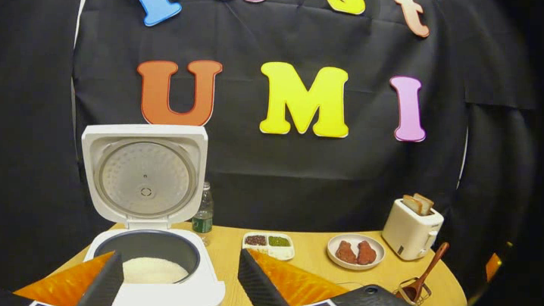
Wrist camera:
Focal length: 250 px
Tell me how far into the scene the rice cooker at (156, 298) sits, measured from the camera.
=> 24.3 cm.
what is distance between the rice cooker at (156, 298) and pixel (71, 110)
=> 86.8 cm.
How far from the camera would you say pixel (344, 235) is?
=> 76.8 cm.
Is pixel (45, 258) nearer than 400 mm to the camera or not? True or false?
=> False.
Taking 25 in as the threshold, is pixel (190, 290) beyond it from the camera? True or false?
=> False.
